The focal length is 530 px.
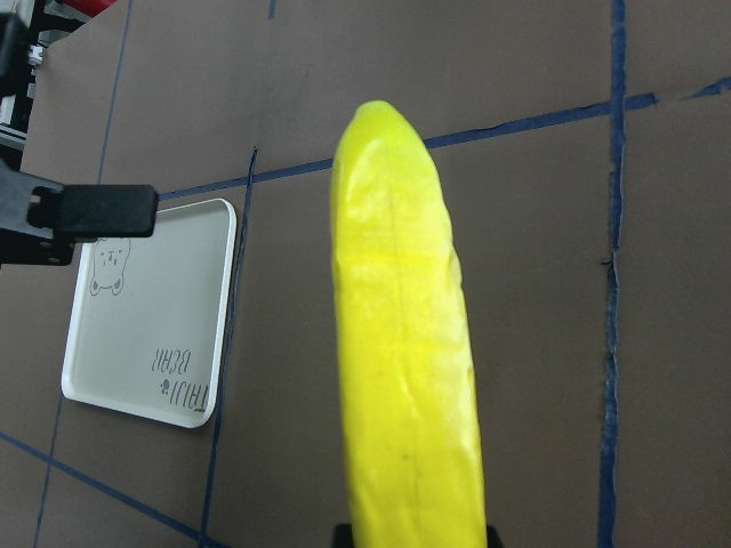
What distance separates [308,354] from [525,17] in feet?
1.152

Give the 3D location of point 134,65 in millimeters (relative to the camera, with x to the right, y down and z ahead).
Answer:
(-383, -340, 867)

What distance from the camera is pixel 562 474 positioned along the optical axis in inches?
13.77

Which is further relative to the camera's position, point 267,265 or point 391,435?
point 267,265

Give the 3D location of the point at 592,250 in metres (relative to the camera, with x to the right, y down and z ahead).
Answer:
(0.155, -0.015, 0.363)

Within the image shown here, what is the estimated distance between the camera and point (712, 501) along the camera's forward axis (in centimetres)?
29.8

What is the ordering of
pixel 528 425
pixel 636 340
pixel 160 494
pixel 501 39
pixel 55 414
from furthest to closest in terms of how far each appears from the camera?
pixel 55 414 → pixel 160 494 → pixel 501 39 → pixel 528 425 → pixel 636 340

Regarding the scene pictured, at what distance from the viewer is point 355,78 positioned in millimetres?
537

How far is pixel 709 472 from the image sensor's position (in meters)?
0.301

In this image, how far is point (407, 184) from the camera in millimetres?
149

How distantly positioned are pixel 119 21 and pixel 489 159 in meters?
0.827

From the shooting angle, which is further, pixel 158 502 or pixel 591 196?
pixel 158 502

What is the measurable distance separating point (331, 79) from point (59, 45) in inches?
34.22

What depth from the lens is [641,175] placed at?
352 mm

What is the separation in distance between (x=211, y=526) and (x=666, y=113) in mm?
559

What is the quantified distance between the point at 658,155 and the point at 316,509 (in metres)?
0.395

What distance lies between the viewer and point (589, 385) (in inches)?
13.75

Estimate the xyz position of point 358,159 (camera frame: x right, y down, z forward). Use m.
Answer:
(-0.003, -0.032, 0.151)

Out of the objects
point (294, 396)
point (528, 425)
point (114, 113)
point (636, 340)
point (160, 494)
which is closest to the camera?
point (636, 340)

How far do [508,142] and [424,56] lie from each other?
0.132 m

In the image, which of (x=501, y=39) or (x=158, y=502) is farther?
(x=158, y=502)

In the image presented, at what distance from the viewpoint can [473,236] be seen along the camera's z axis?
16.60 inches

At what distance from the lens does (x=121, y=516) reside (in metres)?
0.663
